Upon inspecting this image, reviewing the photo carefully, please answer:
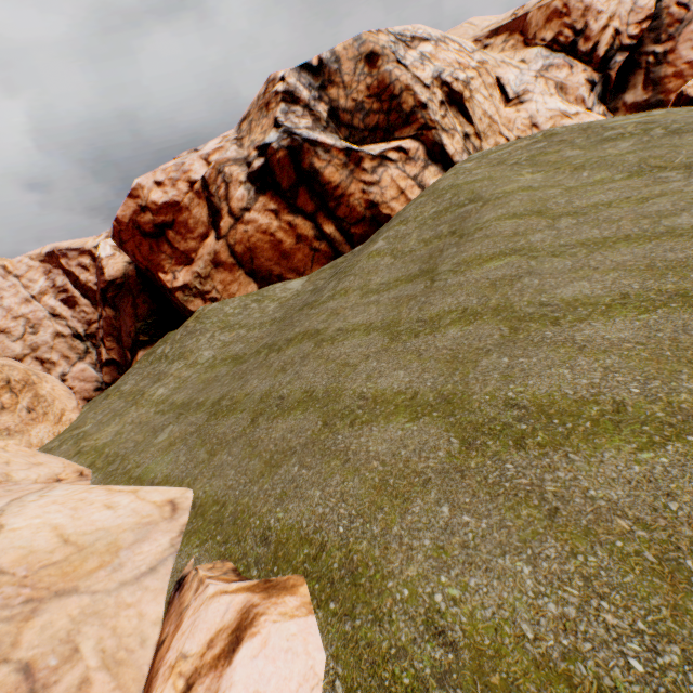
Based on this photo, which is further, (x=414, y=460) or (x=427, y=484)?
(x=414, y=460)

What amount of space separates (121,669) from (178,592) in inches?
36.6

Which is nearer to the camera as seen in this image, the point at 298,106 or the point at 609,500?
the point at 609,500

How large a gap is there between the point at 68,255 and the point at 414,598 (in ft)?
185

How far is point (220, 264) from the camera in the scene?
24734 mm

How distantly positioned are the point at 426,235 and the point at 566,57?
3333cm

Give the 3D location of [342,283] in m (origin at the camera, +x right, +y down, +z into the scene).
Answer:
(-0.17, -2.92, 15.98)

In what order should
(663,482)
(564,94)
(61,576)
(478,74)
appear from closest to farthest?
1. (663,482)
2. (61,576)
3. (478,74)
4. (564,94)

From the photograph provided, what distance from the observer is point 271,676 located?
11.0 feet

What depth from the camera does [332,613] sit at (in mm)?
3742

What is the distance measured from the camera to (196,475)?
8531 millimetres

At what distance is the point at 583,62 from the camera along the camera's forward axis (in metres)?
32.7

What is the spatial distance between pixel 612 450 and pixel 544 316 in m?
3.51

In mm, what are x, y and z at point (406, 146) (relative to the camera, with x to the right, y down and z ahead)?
(3965, -13180, 22859)

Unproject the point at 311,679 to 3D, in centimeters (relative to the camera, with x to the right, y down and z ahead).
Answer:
(-33, 316, 329)

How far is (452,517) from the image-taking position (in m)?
4.11

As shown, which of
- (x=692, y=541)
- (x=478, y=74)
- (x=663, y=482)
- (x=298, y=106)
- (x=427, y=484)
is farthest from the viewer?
(x=478, y=74)

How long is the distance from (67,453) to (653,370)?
828 inches

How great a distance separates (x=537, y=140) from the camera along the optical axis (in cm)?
2042

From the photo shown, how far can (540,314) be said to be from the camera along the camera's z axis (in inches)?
273

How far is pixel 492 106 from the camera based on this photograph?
88.2ft

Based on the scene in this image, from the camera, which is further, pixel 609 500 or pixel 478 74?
pixel 478 74

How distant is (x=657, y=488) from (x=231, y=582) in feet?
16.5
